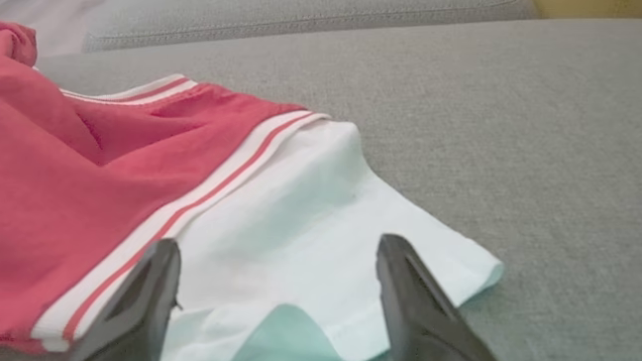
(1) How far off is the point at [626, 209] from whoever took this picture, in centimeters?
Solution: 21 cm.
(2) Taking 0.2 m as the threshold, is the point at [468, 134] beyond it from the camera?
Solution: Yes.
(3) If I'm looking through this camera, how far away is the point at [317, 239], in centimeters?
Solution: 19 cm.
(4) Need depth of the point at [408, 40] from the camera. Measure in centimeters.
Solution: 37 cm.
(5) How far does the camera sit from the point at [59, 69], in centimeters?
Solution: 35 cm.
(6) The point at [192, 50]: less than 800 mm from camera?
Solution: Yes.
